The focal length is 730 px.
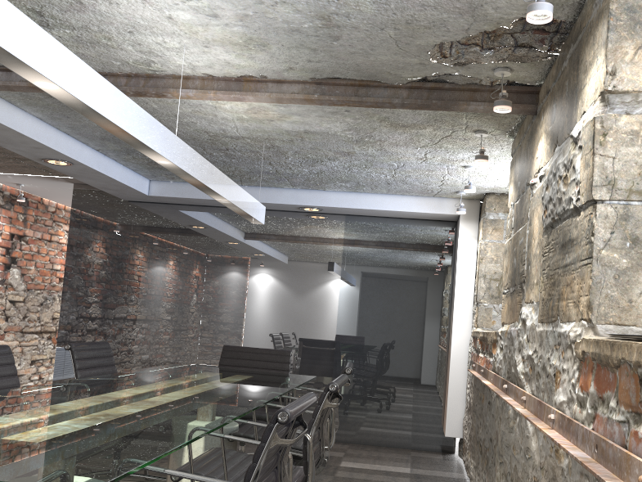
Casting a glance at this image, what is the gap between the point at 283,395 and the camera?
11.5 ft

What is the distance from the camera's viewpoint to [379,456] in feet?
18.9

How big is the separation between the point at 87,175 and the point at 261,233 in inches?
65.3

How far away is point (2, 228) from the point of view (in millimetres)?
5794

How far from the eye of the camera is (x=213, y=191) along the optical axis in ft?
11.4

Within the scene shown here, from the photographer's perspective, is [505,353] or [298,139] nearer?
[505,353]

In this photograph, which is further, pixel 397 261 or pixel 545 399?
pixel 397 261

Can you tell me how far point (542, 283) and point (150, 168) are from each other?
12.9 ft

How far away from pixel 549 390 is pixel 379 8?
1428mm

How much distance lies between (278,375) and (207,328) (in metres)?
2.41

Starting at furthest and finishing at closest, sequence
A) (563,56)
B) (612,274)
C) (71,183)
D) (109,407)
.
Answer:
(71,183) → (563,56) → (109,407) → (612,274)

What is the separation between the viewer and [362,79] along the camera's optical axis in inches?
130

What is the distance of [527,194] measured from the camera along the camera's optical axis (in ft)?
10.9

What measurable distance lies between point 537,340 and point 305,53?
149 centimetres

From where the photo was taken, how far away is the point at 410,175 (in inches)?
208

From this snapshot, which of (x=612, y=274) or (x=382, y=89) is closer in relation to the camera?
(x=612, y=274)

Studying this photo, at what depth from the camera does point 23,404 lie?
2.35 m

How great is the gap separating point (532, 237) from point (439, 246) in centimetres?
333

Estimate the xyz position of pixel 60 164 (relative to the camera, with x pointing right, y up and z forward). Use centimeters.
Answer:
(-186, 54, 524)

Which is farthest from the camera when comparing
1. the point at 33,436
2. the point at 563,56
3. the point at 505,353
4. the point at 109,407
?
the point at 505,353

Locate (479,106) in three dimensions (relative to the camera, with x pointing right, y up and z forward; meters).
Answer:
(0.71, 0.60, 3.25)

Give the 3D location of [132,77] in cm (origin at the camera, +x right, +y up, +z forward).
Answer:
(-90, 78, 352)

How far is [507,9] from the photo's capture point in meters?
2.46
